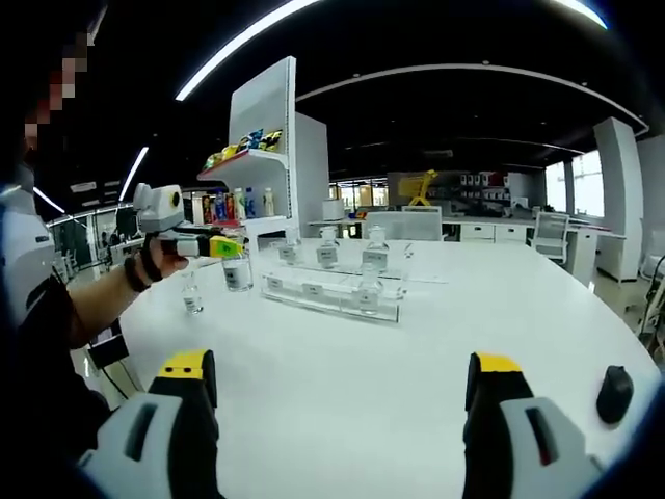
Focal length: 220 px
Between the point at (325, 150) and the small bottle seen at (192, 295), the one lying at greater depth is the point at (325, 150).
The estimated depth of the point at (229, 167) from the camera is 117.9 cm.
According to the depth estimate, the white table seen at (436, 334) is 31.2 cm from the camera.
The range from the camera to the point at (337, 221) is 287.2 cm.
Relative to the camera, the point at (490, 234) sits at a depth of 199.3 cm.
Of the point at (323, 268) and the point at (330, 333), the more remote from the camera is the point at (323, 268).
